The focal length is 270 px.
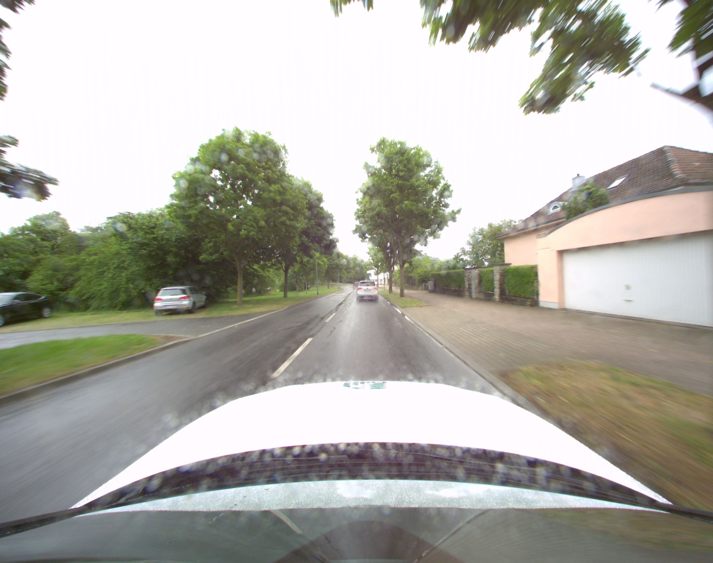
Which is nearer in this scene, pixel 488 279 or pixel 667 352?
pixel 667 352

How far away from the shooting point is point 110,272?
16682 millimetres

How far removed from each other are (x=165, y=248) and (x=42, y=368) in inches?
528

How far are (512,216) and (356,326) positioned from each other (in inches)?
1130

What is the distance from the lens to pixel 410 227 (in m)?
20.5

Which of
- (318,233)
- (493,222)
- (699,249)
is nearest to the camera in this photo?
(699,249)

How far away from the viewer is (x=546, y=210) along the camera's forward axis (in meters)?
21.7

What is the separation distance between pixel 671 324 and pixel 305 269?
28078mm

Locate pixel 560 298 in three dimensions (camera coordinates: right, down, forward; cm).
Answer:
(807, 75, 1082)

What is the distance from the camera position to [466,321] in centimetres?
878

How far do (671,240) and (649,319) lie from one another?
2209 millimetres

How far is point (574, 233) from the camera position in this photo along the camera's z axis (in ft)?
32.6

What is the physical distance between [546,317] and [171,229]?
19.9m

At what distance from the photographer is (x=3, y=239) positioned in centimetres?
2298

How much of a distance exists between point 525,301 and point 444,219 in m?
9.02

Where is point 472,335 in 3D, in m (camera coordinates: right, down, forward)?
(2.85, 1.40, 6.86)

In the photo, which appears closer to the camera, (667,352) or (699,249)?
(667,352)

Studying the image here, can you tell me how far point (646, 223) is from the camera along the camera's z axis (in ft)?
24.8

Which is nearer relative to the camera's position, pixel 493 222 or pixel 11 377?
pixel 11 377

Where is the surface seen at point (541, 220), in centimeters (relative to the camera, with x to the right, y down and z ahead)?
(1344, -436, 1992)

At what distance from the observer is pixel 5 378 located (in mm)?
4231

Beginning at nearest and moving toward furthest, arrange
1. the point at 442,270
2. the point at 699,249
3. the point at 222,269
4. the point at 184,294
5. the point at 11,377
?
the point at 11,377 → the point at 699,249 → the point at 184,294 → the point at 222,269 → the point at 442,270

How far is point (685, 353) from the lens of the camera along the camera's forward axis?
439 cm
